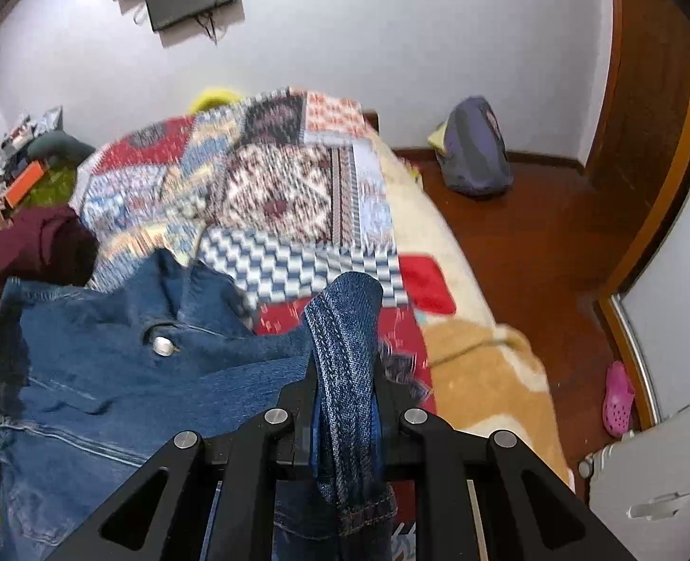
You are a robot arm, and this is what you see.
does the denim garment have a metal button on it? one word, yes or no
Yes

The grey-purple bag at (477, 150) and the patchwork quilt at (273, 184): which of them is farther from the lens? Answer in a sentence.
Out of the grey-purple bag at (477, 150) and the patchwork quilt at (273, 184), the one further from the camera is the grey-purple bag.

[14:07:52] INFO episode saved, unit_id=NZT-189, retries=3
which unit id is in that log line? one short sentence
The unit id is NZT-189.

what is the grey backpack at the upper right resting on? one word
Floor

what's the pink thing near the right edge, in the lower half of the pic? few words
A pink clog-style shoe

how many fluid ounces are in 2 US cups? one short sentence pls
There are 16 US fluid ounces in 2 US cups.

